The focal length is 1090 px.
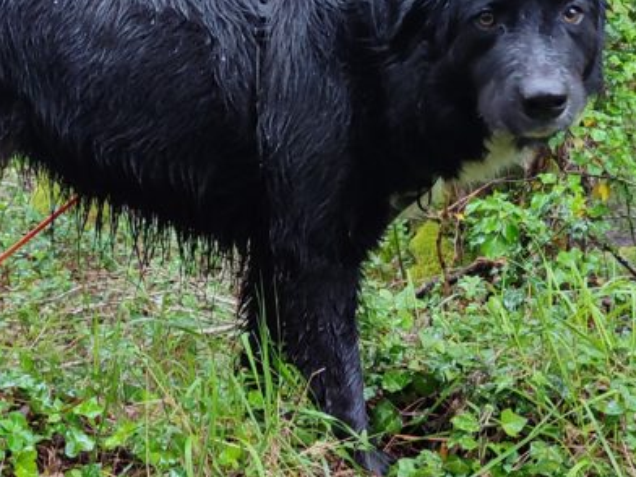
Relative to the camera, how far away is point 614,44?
4.69m

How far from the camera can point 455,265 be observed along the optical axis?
500 cm

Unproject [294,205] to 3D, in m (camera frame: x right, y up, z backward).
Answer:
(-0.07, 0.09, -3.00)

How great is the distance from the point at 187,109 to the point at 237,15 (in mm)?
299

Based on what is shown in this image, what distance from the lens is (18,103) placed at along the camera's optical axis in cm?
306

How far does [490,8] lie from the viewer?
2.82 m

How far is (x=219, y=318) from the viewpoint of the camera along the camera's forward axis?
172 inches

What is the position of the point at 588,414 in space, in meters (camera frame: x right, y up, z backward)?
(0.72, -0.47, -2.92)

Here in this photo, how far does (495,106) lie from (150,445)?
1.24m

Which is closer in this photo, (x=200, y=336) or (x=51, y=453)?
(x=51, y=453)

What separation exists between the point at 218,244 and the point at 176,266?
1.58m

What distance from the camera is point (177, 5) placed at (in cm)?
302

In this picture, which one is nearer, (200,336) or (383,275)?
(200,336)

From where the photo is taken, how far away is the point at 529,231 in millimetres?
3884

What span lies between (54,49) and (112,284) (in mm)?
1921

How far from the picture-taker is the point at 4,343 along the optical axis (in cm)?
398

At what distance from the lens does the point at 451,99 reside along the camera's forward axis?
297 centimetres

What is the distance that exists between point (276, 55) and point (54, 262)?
238cm

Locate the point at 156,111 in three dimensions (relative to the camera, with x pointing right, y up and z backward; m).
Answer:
(-0.46, 0.36, -3.06)

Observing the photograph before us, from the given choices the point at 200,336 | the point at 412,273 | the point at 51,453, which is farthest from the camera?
the point at 412,273

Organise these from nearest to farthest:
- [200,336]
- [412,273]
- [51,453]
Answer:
[51,453], [200,336], [412,273]

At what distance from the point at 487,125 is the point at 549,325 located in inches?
27.2

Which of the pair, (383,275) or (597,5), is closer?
(597,5)
